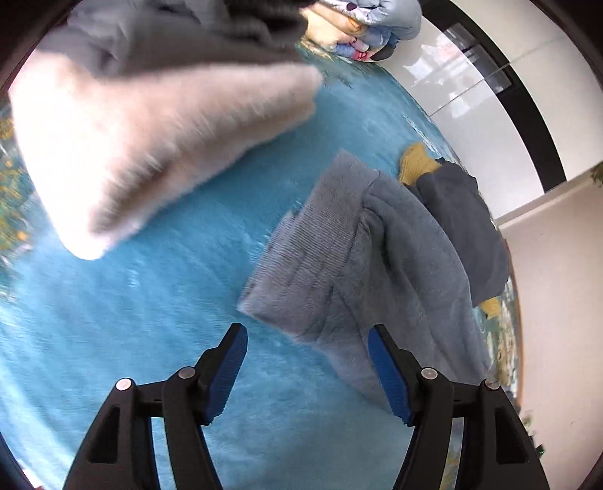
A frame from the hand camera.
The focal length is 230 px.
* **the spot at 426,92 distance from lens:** 1.13 meters.
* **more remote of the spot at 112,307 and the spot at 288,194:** The spot at 288,194.
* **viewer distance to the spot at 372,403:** 0.18 meters.
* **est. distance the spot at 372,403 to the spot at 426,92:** 1.82 meters.
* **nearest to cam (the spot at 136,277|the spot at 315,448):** The spot at 136,277.
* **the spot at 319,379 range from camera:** 0.16 meters.
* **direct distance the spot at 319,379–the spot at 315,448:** 0.06 meters.
